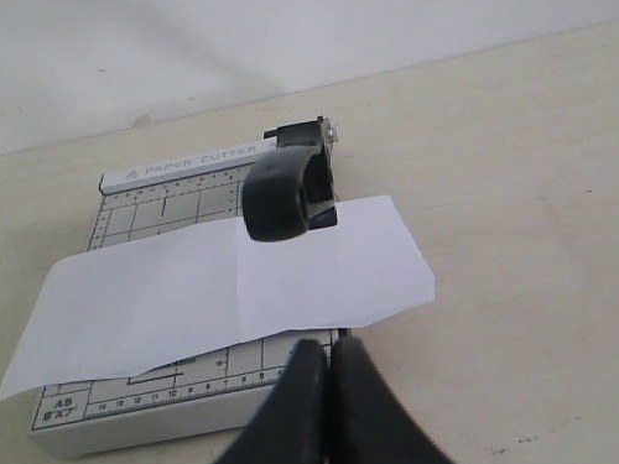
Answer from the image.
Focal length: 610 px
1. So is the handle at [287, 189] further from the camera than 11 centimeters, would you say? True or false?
true
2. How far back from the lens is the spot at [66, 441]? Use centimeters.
35.4
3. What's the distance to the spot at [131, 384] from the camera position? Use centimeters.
35.4
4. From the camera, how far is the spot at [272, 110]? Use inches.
23.6
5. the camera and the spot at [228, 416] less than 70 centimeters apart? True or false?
true
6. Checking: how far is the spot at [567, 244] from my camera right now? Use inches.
15.6
